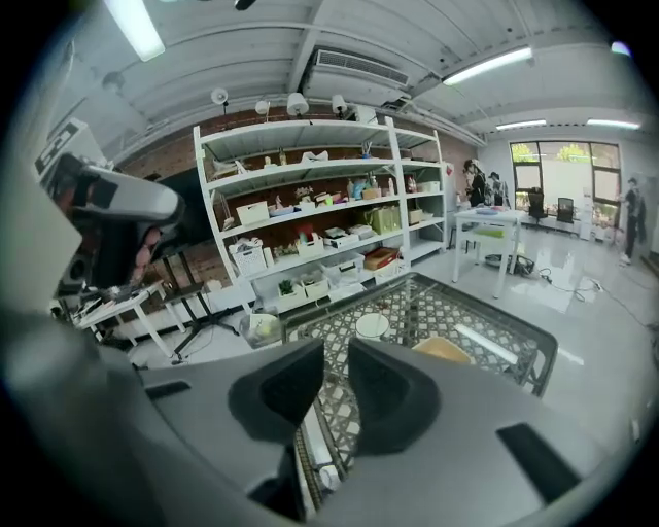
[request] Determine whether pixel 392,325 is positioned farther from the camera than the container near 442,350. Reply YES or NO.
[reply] YES
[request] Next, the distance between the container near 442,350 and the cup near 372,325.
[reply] 0.2 metres
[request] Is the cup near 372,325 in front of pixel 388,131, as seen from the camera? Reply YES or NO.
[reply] YES
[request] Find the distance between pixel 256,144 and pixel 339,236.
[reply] It's about 1.3 metres.
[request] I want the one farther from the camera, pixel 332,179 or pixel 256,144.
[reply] Farther: pixel 332,179
